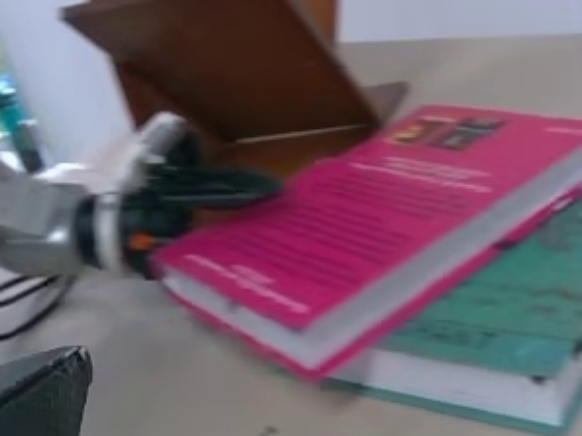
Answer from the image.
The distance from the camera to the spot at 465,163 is 450 mm.
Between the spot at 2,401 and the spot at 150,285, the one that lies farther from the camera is the spot at 150,285.
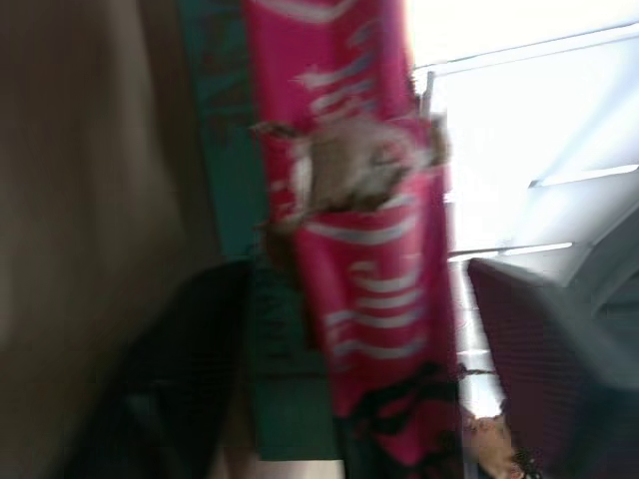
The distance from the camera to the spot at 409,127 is 69 mm.
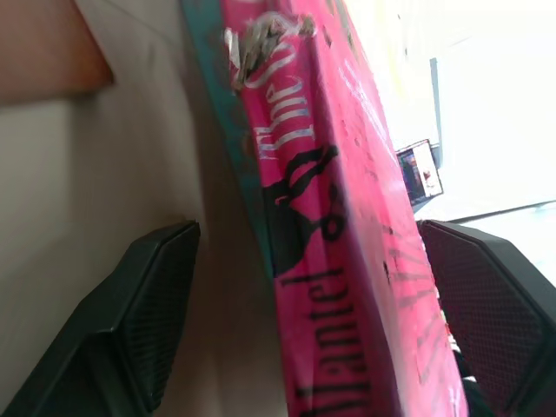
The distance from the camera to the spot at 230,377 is 94 mm.
